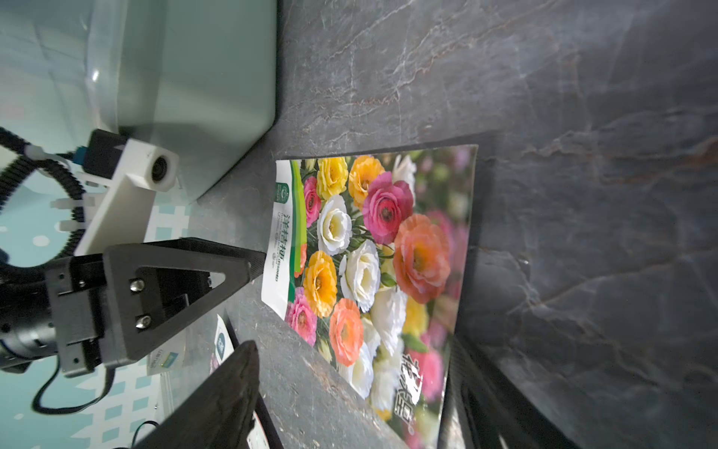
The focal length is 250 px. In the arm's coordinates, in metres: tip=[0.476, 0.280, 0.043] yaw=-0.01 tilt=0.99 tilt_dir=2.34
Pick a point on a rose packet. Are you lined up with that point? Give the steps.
Rose packet: at (365, 262)
Spot straight below the gripper: (404, 344)
Offset right in the picture ≈ -0.025 m
Offset up in the picture ≈ 0.035 m
Picture right, in the arm's axes = (cos(yaw), sin(yaw)) = (cos(-0.01), sin(-0.01)) = (1.000, -0.010)
Picture up, in the arm's axes = (-sin(yaw), cos(yaw)) = (0.010, 1.000)
Move = offset right · picture right + offset up · picture up = -0.025 · (1.000, -0.010) + 0.035 · (0.010, 1.000) = (-0.025, 0.035) m
Target = tip + move = (0.476, 0.280) + (-0.025, 0.035) = (0.451, 0.315) m
Distance to move = √((-0.025)² + 0.035²) = 0.043 m
Lined up (within 0.02 m)? 0.043 ≥ 0.02, so no
